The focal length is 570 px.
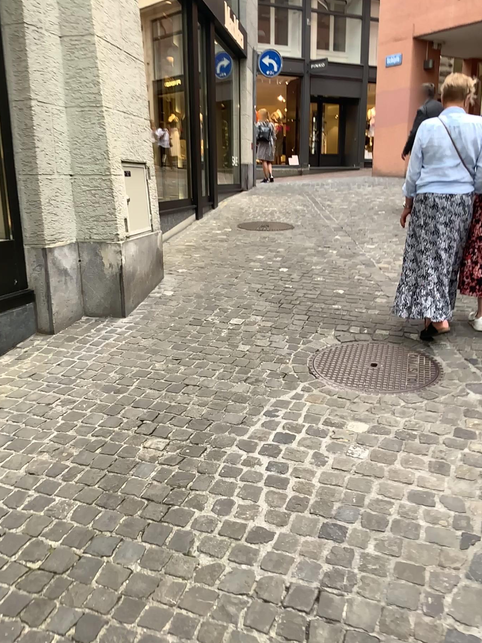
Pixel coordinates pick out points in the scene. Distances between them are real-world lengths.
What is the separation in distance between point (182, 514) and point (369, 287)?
3.02 meters

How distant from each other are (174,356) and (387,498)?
166 cm

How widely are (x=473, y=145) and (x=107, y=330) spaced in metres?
2.54

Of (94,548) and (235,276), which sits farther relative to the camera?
(235,276)

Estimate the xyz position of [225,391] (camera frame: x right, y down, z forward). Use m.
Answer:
(-0.08, 0.36, 2.94)

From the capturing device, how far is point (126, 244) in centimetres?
419

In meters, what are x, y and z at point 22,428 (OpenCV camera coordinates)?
(-1.02, 0.50, 2.66)

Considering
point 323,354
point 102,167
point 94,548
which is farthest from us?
point 102,167

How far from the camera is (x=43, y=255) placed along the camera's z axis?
12.1 ft

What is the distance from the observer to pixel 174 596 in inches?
67.0

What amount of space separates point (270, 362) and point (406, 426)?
95 centimetres

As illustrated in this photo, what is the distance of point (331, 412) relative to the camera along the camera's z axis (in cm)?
269

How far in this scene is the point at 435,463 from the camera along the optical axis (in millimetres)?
2271

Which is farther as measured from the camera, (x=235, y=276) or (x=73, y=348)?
(x=235, y=276)

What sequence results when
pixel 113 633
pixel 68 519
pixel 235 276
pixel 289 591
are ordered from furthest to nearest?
1. pixel 235 276
2. pixel 68 519
3. pixel 289 591
4. pixel 113 633

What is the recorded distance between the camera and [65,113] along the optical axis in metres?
3.66

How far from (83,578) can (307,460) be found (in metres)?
0.97

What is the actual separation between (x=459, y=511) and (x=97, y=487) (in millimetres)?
1353

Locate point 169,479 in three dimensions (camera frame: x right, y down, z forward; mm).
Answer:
(-285, 626, 2258)

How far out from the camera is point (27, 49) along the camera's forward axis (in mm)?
3401

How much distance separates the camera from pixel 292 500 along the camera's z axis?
2.10 metres

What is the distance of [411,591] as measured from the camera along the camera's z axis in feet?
5.55

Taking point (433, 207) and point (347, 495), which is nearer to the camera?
point (347, 495)
